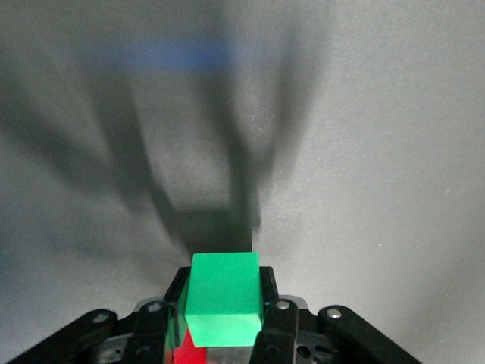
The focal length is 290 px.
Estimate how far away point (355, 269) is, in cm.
19.0
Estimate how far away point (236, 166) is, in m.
0.14
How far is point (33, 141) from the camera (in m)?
0.12
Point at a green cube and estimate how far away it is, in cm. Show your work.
Position in the image: (224, 301)
Edges: (223, 253), (223, 346)
Size in pixels = 346 - 253 = 93 px
Real size ≈ 4.5 cm
Distance = focal length × real size / size in pixels = 290 × 4.5 / 93 = 14.0 cm
